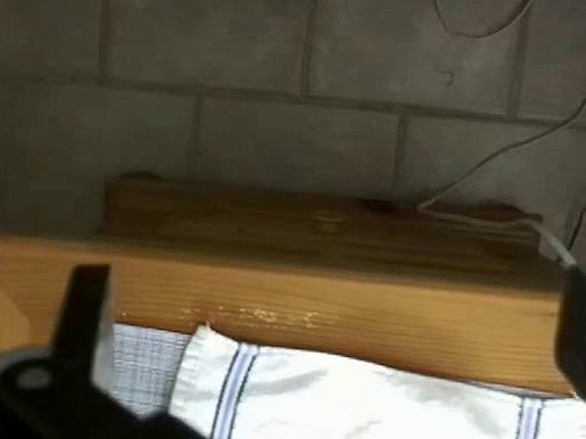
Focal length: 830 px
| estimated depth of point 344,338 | 657 mm |
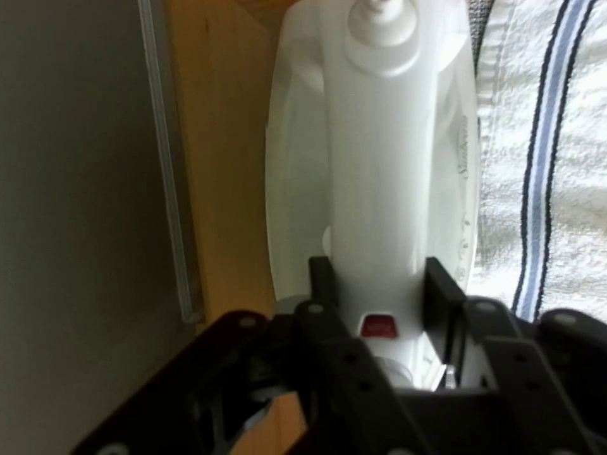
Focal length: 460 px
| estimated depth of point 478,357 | 106 mm |
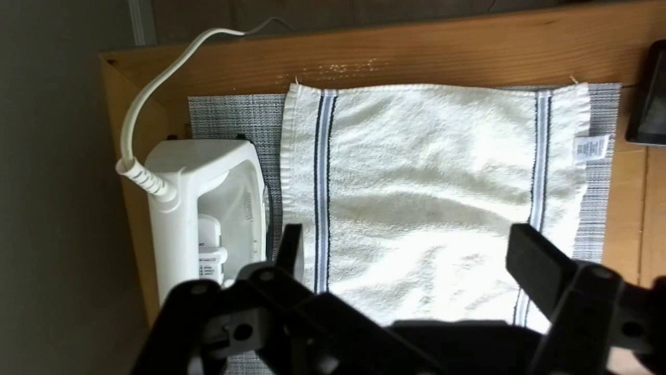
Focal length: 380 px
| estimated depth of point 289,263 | 125 mm |
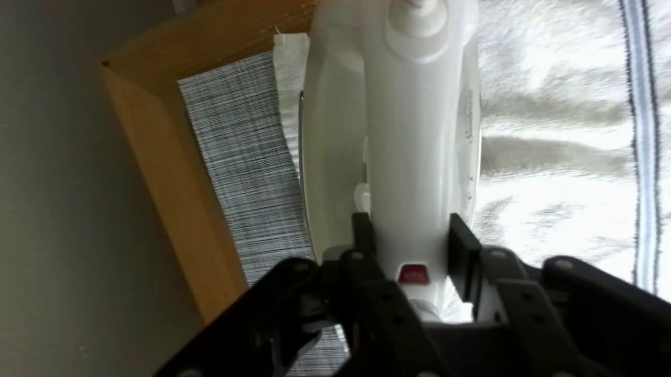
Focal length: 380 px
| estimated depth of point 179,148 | 397 mm |
